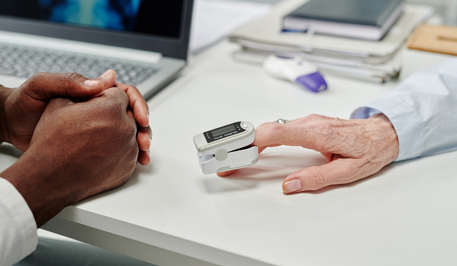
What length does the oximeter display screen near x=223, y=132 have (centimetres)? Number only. 3.3
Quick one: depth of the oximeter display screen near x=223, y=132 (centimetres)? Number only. 51.6
